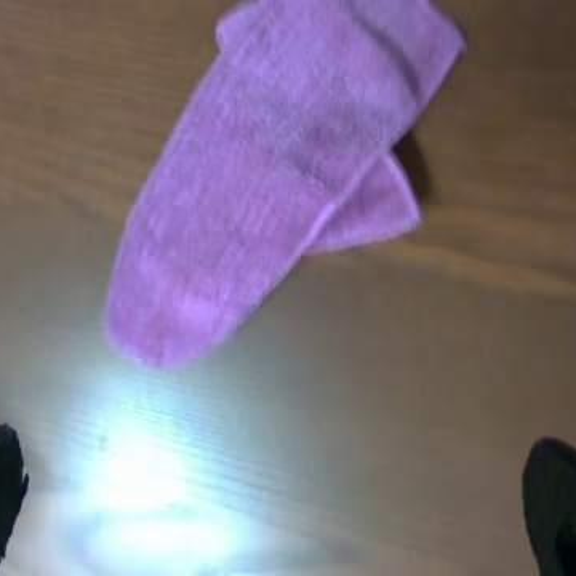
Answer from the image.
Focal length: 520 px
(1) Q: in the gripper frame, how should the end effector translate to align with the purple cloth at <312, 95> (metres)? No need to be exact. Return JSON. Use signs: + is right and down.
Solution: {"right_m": 0.02, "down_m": -0.05}
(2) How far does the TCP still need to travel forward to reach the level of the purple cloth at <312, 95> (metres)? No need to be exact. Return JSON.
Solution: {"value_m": 0.23}
